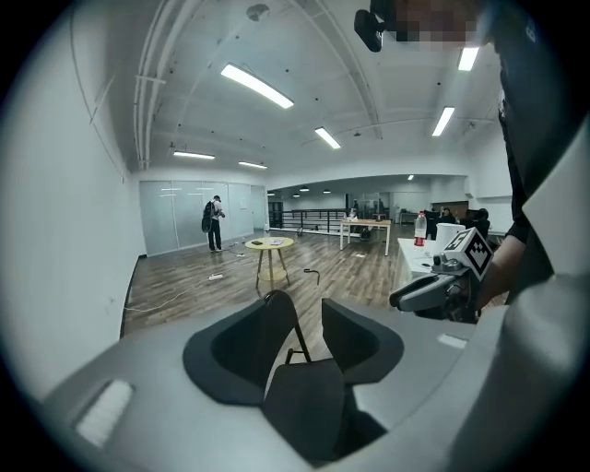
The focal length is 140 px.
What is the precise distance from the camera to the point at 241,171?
5.249 metres

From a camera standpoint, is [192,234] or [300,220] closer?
[192,234]

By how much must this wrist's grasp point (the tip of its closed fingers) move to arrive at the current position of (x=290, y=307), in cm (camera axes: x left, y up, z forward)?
(1.7, -19.4, 31.5)

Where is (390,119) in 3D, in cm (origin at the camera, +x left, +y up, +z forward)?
(-238.5, 278.6, 245.7)

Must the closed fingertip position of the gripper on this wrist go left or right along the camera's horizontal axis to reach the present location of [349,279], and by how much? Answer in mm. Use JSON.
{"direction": "right", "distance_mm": 842}

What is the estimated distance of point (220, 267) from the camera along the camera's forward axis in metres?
2.559

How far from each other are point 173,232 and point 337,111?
571.7cm

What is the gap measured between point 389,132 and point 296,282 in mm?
4684

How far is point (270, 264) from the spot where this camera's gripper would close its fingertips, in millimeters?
1500

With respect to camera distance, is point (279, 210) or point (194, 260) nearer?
point (194, 260)

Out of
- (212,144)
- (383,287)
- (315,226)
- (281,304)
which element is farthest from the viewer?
(315,226)

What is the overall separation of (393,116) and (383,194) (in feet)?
10.007

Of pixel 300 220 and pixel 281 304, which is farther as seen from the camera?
pixel 300 220

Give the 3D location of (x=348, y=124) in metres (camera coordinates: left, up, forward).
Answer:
(-1.502, 2.967, 3.152)

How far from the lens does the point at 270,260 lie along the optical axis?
5.093 feet

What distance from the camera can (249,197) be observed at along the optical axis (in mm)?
5753

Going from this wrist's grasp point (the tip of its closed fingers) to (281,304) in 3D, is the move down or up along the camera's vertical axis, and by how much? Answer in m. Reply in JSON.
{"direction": "down", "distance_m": 0.156}

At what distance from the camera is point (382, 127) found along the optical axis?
2.942m

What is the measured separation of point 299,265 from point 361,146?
4.082 metres

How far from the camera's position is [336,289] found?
1765 mm

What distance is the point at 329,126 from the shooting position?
3347 millimetres

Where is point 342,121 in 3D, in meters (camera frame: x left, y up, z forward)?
(-1.298, 2.954, 3.022)

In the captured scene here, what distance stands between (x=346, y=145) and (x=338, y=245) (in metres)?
3.248

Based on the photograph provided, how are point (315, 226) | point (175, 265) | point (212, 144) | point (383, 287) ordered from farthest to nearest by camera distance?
point (315, 226), point (212, 144), point (175, 265), point (383, 287)

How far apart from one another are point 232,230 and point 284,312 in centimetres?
545.3

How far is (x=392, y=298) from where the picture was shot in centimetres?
21.1

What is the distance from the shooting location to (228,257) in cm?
311.4
